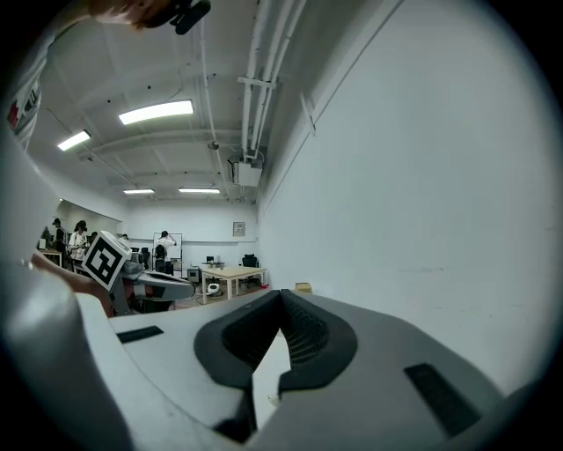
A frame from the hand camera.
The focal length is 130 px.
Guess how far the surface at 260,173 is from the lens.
117.5 inches
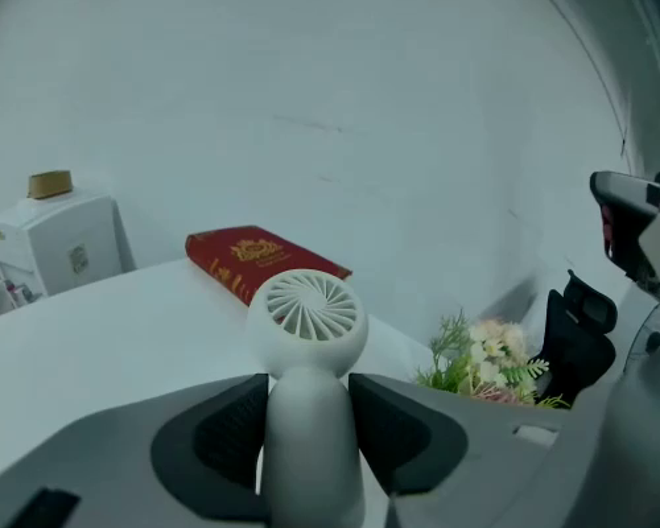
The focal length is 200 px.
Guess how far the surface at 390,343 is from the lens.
12.0 inches
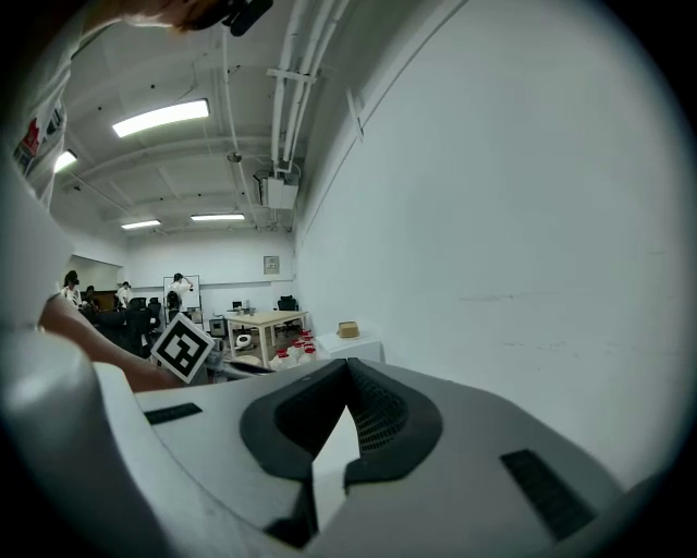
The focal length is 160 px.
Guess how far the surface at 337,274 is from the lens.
58.7 inches
